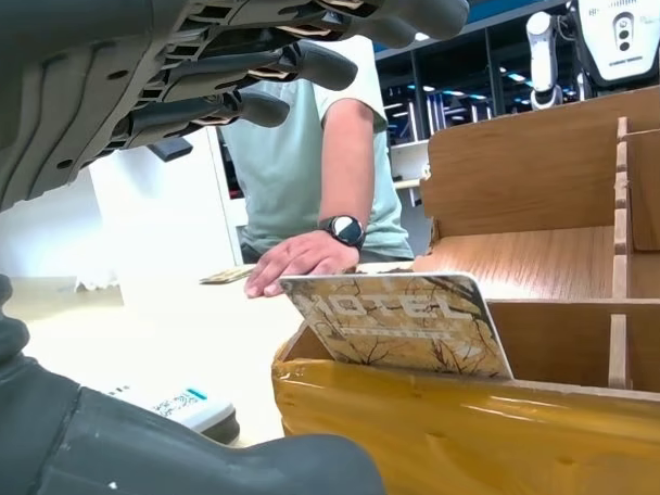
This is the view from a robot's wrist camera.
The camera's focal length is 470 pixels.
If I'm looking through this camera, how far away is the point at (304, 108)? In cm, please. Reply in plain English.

Around 80.7 cm.

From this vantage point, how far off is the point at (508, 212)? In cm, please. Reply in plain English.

The point at (508, 212) sits about 22.7 cm away.

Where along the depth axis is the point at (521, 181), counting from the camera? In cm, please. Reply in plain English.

Roughly 22.0 cm from the viewpoint.

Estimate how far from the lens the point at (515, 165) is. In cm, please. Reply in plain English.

Approximately 22.0 cm.

